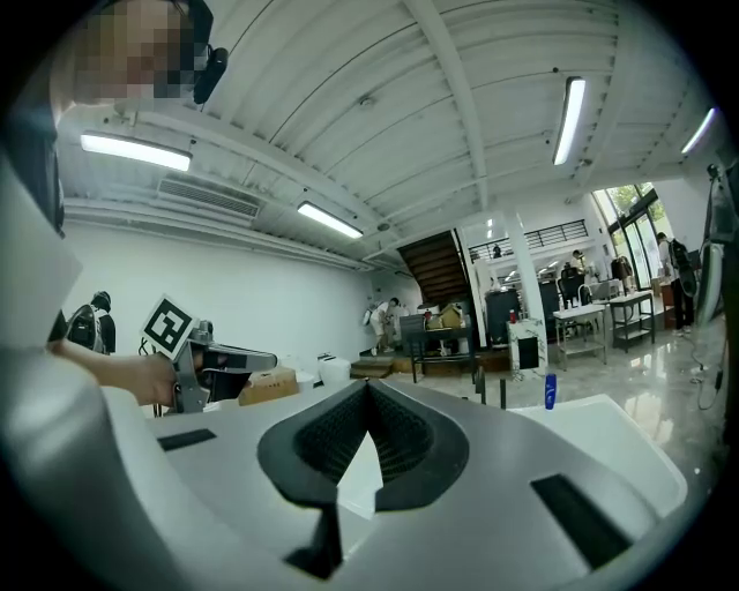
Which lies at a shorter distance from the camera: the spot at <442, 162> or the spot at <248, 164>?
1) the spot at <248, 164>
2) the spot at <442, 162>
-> 1
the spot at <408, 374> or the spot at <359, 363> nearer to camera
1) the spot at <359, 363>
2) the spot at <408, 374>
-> 2
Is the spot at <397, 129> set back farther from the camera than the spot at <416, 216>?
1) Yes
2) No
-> 2
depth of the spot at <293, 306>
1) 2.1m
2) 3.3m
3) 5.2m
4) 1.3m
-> 2
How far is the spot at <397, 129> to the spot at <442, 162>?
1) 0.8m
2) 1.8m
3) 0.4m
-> 1
